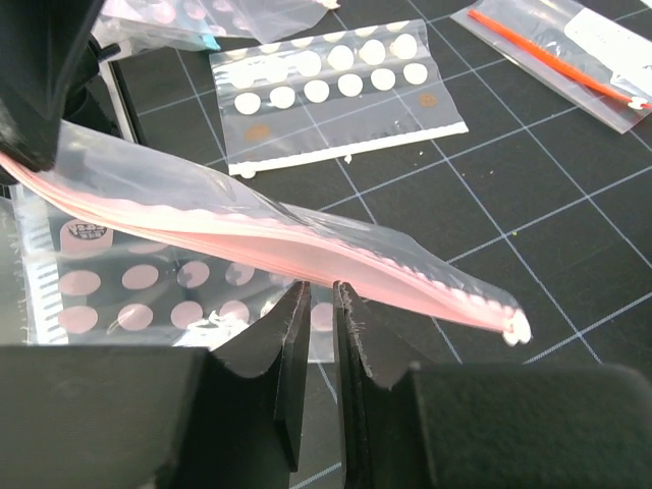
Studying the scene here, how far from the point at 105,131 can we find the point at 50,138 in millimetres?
372

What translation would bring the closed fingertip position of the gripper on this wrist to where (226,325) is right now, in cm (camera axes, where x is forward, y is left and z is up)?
(19.7, 8.5, -5.3)

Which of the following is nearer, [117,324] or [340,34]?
[117,324]

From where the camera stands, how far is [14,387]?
0.032m

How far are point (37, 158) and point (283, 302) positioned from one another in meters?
0.071

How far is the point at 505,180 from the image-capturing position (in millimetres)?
418

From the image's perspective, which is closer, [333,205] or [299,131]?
[333,205]

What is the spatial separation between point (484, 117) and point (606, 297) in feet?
0.754

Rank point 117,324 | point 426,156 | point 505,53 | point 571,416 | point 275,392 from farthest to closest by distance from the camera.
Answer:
point 505,53, point 426,156, point 117,324, point 275,392, point 571,416

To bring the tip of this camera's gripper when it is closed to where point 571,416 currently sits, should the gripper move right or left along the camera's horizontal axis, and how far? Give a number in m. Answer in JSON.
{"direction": "right", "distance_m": 0.022}

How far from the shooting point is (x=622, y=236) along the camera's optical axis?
39.0cm

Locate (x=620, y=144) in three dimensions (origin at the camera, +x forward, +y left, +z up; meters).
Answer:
(0.441, -0.328, 0.112)

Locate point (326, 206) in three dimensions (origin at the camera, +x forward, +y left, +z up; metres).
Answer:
(0.404, 0.001, 0.038)

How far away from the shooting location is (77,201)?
10.6cm

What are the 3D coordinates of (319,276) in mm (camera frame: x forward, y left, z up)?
(147, 3, -12)

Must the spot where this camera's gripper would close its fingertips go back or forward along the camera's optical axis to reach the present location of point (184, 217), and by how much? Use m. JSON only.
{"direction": "back", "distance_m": 0.031}

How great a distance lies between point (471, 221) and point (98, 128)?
1.270 ft

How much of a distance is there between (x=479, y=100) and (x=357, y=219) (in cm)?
22.1

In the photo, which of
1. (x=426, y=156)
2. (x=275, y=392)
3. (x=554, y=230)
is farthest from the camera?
(x=426, y=156)

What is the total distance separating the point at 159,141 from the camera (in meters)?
0.440

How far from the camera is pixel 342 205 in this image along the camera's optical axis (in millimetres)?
404

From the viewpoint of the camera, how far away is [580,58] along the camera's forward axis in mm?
490

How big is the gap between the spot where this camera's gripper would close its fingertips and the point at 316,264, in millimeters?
12

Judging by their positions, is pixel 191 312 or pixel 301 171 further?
pixel 301 171

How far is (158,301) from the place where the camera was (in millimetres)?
358

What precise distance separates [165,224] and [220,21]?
0.445 meters

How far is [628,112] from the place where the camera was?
459 mm
